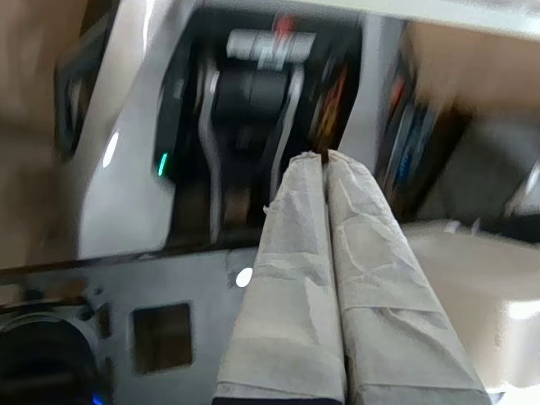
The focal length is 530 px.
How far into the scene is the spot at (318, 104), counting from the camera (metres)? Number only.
0.913

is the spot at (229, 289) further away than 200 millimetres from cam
yes

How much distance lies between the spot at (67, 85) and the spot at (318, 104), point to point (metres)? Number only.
0.402

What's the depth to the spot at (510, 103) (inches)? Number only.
55.3

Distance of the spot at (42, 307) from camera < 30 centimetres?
no

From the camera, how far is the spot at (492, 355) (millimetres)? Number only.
338

